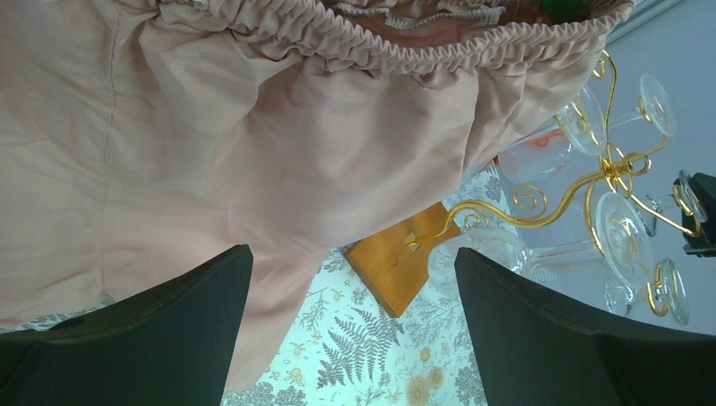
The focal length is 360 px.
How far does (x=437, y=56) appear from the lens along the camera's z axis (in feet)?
0.410

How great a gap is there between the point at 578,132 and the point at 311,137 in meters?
0.207

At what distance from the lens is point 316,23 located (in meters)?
0.119

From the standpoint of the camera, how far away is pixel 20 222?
24.6 centimetres

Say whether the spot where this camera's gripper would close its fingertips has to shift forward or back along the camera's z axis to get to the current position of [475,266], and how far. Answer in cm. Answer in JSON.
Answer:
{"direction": "back", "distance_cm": 2.4}

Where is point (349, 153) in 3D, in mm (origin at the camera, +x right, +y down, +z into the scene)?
(-6, -28, 193)

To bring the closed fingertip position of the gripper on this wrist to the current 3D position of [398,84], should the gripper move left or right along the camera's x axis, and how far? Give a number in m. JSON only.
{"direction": "right", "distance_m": 0.020}

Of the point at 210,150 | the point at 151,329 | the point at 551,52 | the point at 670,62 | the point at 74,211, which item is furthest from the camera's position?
the point at 670,62

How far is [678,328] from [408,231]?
0.340 meters

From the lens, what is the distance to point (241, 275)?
0.449 feet

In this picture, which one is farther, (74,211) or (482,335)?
(74,211)

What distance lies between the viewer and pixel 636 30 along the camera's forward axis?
0.635 meters

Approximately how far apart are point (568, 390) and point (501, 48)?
11.8cm

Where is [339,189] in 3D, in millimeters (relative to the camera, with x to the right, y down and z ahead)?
(-12, -10, 216)

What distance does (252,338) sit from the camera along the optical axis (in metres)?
0.378

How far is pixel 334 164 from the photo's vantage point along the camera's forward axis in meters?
0.196

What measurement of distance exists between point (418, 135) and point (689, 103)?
673 millimetres

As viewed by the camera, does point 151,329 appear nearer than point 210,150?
Yes

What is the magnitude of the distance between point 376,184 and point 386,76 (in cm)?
7.4

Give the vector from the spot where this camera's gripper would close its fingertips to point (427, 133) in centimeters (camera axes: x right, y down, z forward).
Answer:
(3.6, -5.6, 3.2)

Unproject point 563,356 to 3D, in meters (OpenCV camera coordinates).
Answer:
(0.041, 0.030, 0.072)

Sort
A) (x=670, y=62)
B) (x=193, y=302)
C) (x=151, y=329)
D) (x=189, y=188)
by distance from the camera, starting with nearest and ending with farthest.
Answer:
(x=151, y=329) < (x=193, y=302) < (x=189, y=188) < (x=670, y=62)

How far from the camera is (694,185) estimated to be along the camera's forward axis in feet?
1.210

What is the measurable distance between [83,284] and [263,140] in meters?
0.204

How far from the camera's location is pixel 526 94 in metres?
0.189

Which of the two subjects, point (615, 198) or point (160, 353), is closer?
point (160, 353)

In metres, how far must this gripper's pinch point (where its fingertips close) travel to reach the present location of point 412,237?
0.438
